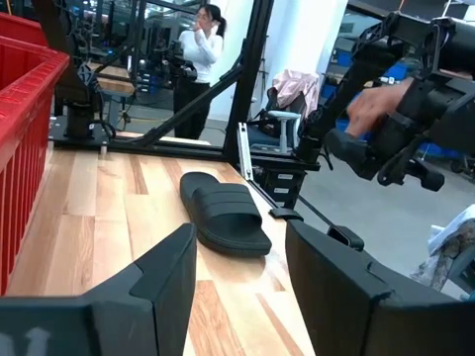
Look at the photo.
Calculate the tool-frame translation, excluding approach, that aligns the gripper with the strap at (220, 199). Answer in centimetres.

Left by 0.4 cm; down by 13.4 cm.

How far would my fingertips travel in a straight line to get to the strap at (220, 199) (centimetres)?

37.1 cm.

